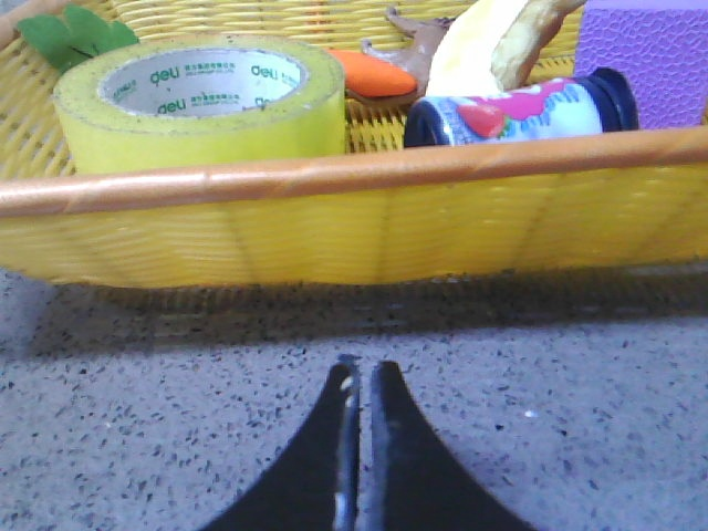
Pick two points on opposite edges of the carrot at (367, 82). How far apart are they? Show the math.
Real size ≈ 2.4 cm
Edge pixels: (362, 97), (377, 57)
Apparent size = sqrt((377 - 362)^2 + (97 - 57)^2) = 43 px
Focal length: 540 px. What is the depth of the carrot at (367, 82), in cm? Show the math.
Distance from the camera = focal length * real size / apparent size = 540 * 2.4 / 43 = 30.1 cm
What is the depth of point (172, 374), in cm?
17.1
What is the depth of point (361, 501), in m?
0.10
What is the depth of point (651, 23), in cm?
24.4
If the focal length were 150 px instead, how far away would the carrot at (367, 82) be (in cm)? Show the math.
Distance from the camera = focal length * real size / apparent size = 150 * 2.4 / 43 = 8.4 cm
